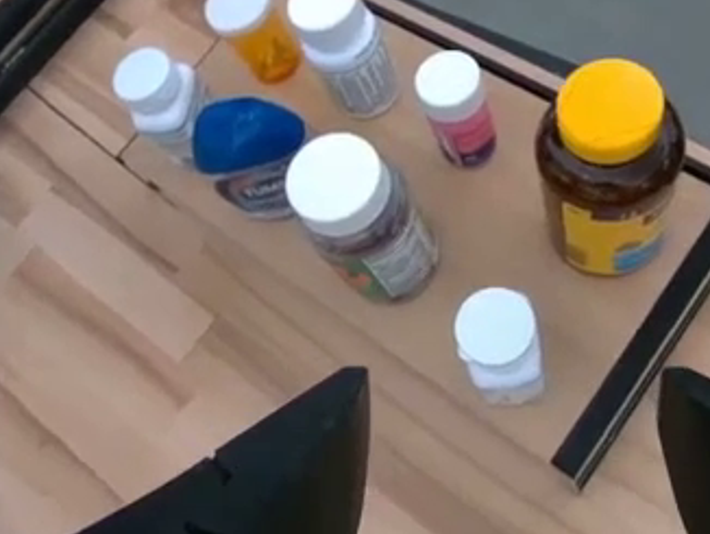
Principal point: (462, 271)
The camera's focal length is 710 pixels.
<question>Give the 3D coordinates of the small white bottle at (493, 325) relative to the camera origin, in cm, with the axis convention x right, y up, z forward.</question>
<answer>(1.8, -2.6, 34.3)</answer>
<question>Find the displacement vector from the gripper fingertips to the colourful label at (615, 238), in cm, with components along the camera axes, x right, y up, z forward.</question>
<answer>(7.3, 3.6, 26.1)</answer>
